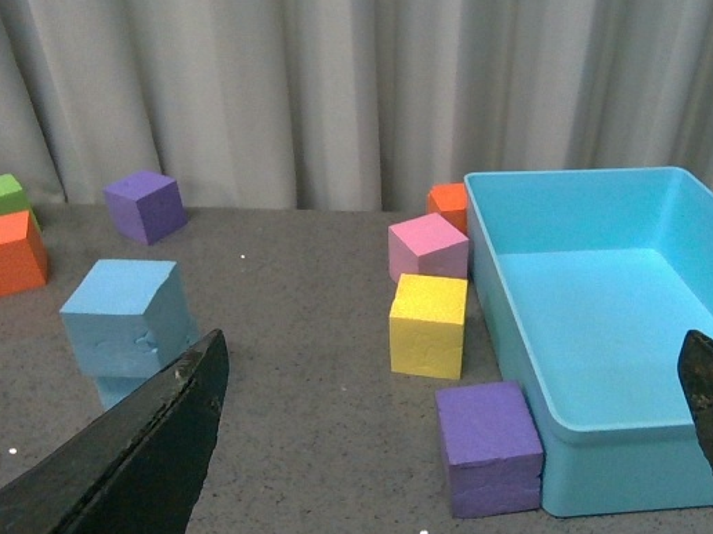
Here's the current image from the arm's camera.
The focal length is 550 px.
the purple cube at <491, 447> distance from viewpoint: 34 cm
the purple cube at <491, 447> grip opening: 6 cm
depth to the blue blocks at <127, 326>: 37 cm
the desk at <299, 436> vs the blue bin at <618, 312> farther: The blue bin
